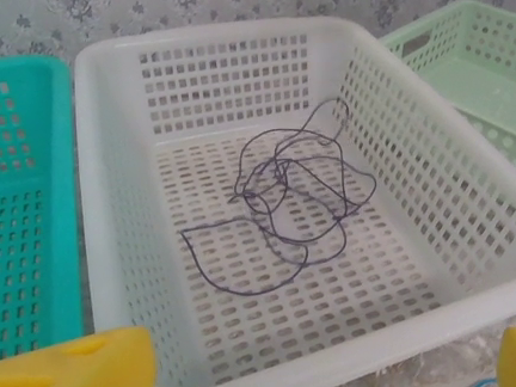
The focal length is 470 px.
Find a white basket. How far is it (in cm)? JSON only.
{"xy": [458, 243], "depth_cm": 34.8}
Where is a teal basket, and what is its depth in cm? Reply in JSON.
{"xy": [4, 209], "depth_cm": 38.6}
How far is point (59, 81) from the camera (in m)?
0.352
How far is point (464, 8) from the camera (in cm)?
60.9
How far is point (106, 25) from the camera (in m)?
0.522
